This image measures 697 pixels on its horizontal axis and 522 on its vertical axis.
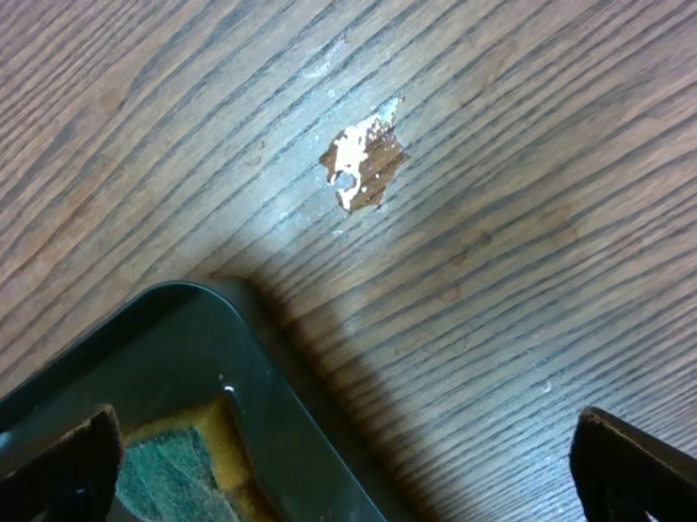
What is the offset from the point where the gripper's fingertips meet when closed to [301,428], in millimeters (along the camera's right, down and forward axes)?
(-19, 38, 108)

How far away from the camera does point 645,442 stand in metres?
0.075

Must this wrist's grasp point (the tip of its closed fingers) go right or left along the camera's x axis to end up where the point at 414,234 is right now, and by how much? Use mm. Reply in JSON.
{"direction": "right", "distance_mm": 27}

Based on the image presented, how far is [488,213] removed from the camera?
0.183 meters

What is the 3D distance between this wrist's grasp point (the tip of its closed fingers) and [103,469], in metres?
0.047

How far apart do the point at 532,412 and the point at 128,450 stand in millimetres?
163

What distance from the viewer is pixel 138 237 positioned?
0.202 metres

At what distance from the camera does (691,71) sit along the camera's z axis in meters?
0.166

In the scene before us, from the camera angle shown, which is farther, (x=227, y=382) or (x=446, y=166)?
(x=227, y=382)

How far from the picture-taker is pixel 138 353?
0.207 m

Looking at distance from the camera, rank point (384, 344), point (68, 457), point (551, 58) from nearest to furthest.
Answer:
point (68, 457)
point (551, 58)
point (384, 344)

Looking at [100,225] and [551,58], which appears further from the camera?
[100,225]

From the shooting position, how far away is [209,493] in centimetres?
18.5

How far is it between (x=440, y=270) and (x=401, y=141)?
0.175 ft

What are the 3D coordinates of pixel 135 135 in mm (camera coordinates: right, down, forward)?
(-88, -52, 194)

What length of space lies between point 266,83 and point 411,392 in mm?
140

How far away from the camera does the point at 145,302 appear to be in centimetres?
19.0

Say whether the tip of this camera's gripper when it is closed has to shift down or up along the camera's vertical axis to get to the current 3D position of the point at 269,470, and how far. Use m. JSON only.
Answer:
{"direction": "down", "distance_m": 0.059}

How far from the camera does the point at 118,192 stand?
199 mm

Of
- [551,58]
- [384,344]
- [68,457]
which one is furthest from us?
[384,344]

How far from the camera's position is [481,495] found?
0.673ft

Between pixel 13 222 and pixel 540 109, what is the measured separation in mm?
227

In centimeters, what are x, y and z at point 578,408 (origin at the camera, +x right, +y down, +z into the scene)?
(9.5, 6.0, 19.3)

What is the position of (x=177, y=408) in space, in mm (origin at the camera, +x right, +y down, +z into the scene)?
(-76, 66, 209)

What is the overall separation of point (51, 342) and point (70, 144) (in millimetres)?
92

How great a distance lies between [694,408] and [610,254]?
0.072m
